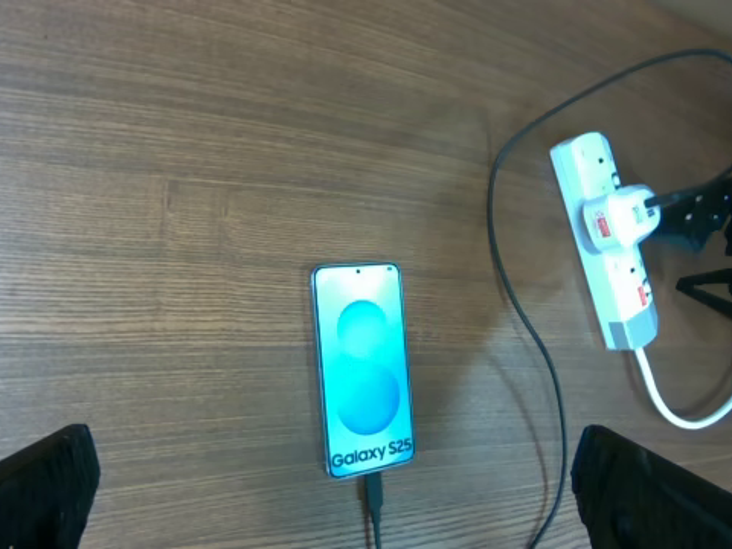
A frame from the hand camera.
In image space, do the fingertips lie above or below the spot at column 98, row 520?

Above.

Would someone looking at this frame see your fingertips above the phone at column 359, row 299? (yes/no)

No.

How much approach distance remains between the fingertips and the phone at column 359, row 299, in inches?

9.4 in.

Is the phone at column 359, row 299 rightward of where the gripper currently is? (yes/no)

Yes.

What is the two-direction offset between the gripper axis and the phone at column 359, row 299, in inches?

Right 0.5 in, down 3.9 in.

